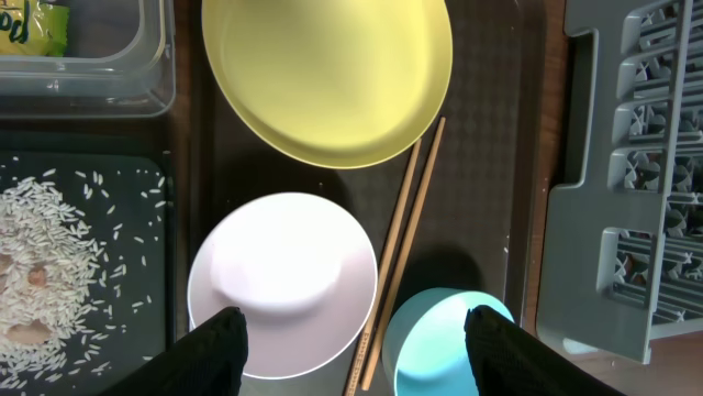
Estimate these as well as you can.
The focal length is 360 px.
How far left or right of the fingertips is the plate at (283, 265)? Answer in a sentence.
=> The side-to-side move that centers the gripper on the plate at (283, 265) is 51 millimetres left.
How far left or right of the fingertips is the green-and-yellow wrapper? Answer in a sentence.
=> The side-to-side move that centers the gripper on the green-and-yellow wrapper is 170 millimetres left.
How far past the fingertips, in the pointing direction, is the green-and-yellow wrapper? Answer in a sentence.
=> In the pointing direction, the distance still to close between the jaws and the green-and-yellow wrapper is 140 millimetres.
Compute the up-down displacement of the green-and-yellow wrapper from the gripper's pointing axis in the gripper's frame. Answer in a sentence.
=> The up/down offset of the green-and-yellow wrapper from the tool axis, in the gripper's frame, is 74 millimetres up.
Compute the distance along the gripper's forward axis from the finger tips to the plate at (283, 265). Answer in a sentence.
=> Ignoring sideways offset, the plate at (283, 265) is ahead of the fingertips along the tool axis by 143 millimetres.
